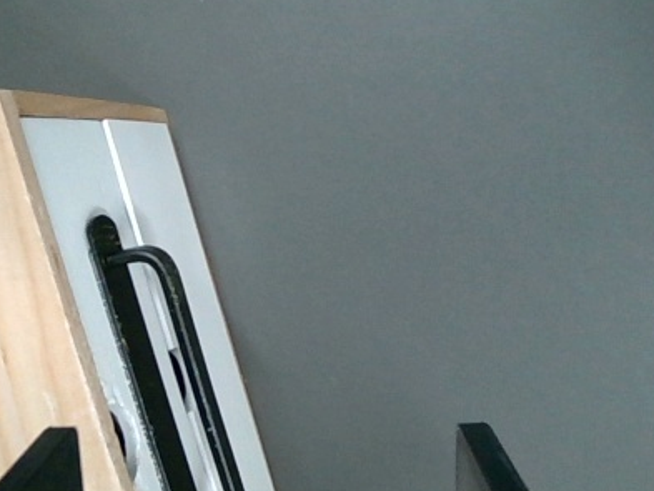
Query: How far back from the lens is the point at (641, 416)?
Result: 47.7 cm
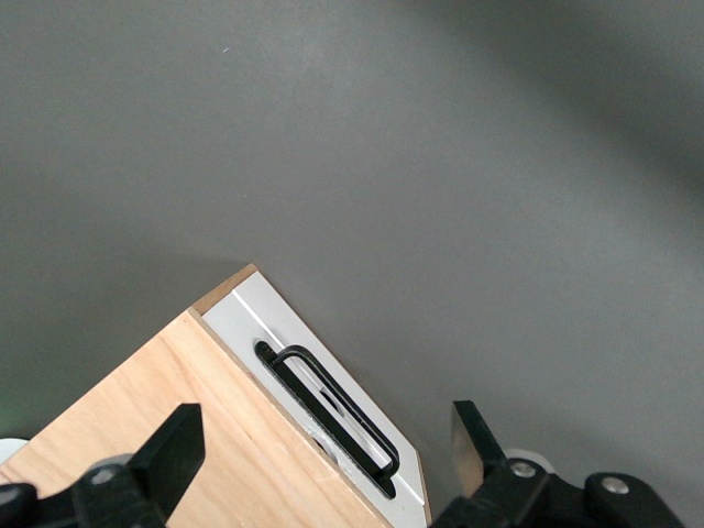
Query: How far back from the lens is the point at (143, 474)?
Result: 11.3 cm
